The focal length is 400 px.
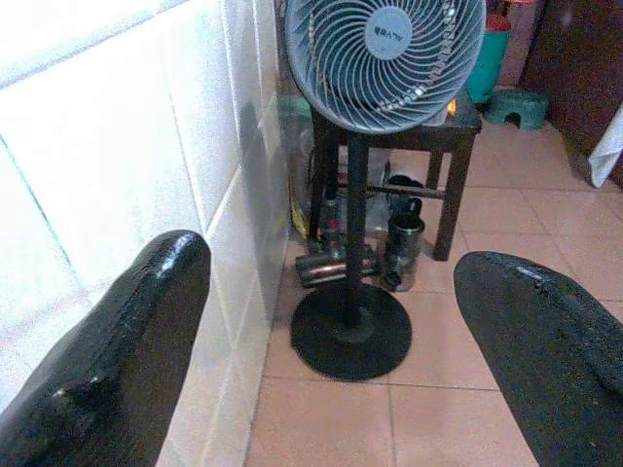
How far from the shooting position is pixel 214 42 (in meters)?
0.466

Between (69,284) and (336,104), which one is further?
(336,104)

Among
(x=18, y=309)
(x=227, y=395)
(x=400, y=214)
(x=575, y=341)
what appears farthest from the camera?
(x=400, y=214)

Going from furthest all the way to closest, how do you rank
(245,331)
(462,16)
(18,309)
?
(245,331) → (462,16) → (18,309)

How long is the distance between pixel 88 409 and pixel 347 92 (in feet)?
1.647

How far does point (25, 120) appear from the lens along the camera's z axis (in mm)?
201

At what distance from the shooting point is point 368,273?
1.039m

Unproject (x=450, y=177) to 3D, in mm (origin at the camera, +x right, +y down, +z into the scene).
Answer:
(326, -132, 960)

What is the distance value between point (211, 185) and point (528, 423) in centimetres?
44.1

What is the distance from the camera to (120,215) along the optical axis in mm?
285

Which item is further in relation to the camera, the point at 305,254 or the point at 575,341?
the point at 305,254

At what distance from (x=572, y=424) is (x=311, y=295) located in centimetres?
92.6

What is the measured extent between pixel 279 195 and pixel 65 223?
746mm

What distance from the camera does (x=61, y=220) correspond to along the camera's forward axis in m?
0.229

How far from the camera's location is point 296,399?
2.679ft

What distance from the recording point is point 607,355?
5.9cm

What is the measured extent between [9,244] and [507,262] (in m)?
0.223

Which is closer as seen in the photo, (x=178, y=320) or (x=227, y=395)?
(x=178, y=320)

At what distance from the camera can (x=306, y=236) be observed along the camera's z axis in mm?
1165

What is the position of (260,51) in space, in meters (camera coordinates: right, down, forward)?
(-0.096, -0.314, 0.686)

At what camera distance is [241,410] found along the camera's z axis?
0.696 m

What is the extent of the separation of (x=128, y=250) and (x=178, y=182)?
4.13 inches

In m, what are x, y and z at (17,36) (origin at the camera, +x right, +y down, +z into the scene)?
(-0.147, -0.096, 0.194)
